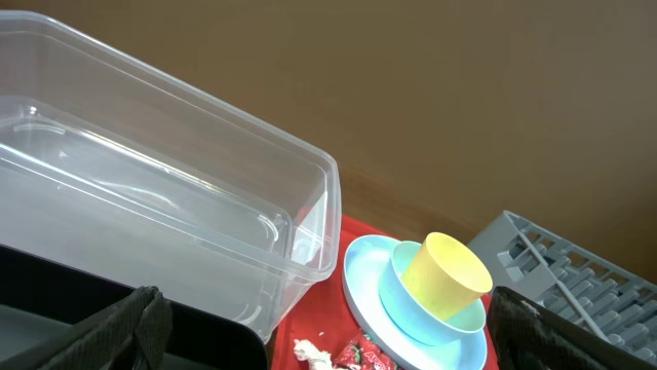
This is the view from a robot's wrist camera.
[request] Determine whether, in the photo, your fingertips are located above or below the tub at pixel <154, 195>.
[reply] Below.
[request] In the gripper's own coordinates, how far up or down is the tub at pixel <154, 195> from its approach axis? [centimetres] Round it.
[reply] Down: 8cm.
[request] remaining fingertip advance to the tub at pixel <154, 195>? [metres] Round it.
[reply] 0.22m.
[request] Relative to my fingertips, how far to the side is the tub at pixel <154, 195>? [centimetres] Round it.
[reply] Left: 17cm.
